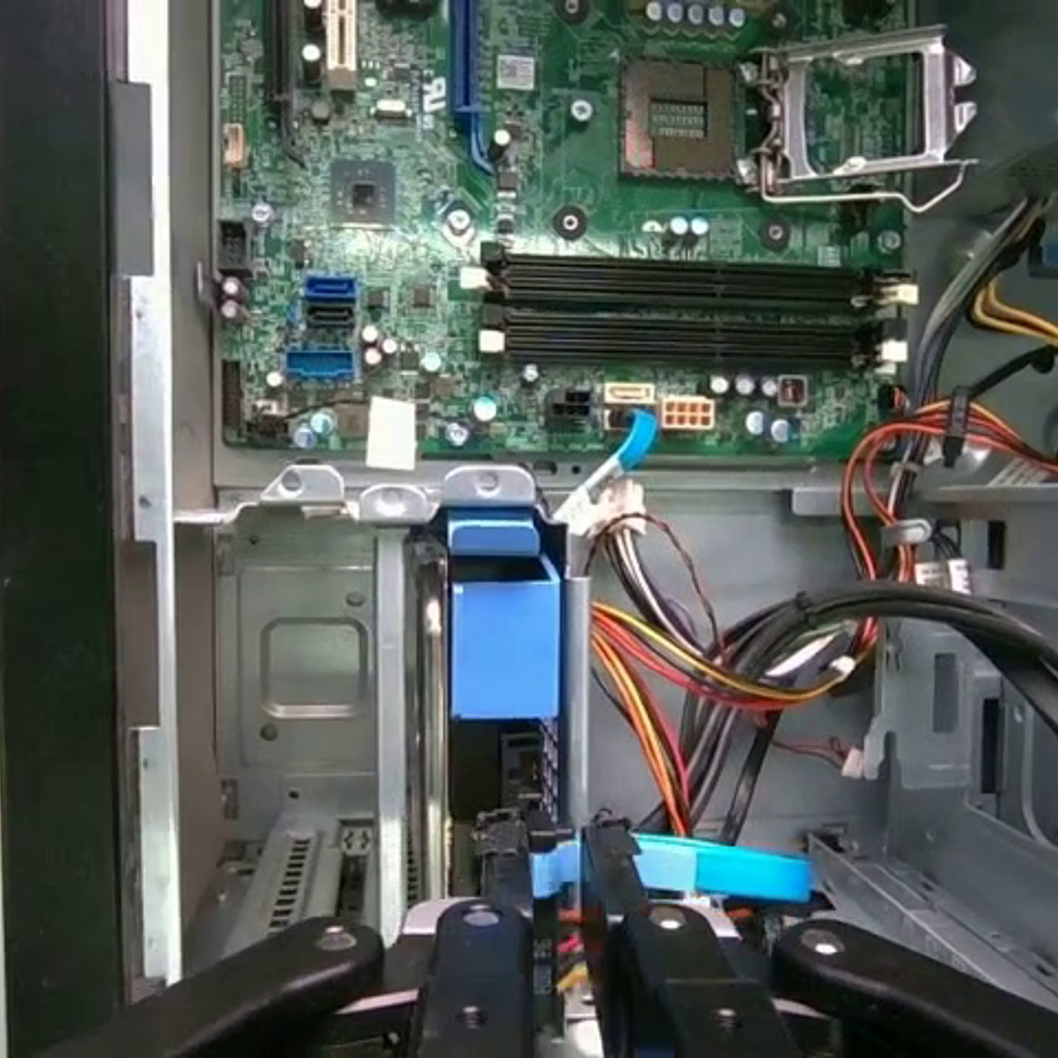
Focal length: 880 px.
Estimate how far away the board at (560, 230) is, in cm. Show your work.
Real span: about 23.9 cm
Edges: (221, 230), (900, 230)
Span in pixels = 900 - 221 = 679 px
Depth = focal length * real span / span in pixels = 880 * 23.9 / 679 = 31.0 cm
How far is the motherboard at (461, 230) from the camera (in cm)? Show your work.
Real span: about 24.0 cm
Edges: (219, 230), (902, 230)
Span in pixels = 902 - 219 = 683 px
Depth = focal length * real span / span in pixels = 880 * 24.0 / 683 = 30.9 cm
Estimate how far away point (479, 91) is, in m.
0.30
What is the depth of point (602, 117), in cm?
30.2
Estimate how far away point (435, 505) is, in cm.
16.2
